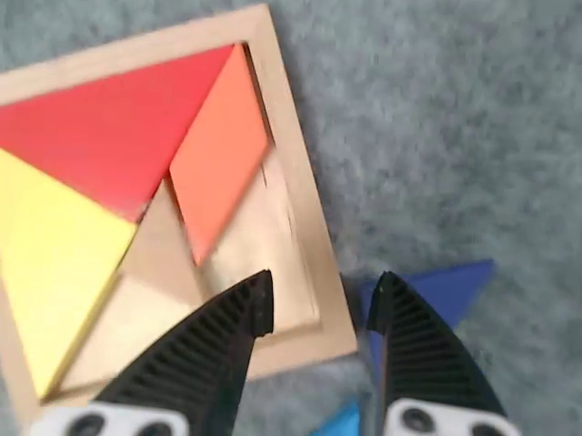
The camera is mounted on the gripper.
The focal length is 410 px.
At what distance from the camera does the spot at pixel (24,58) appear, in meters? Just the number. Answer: 0.150
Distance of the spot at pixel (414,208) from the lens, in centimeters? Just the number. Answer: 15.1
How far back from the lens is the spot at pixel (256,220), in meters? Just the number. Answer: 0.150
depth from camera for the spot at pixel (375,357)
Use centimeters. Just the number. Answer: 15.2
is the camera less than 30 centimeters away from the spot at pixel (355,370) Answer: Yes
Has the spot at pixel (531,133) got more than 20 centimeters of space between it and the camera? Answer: No
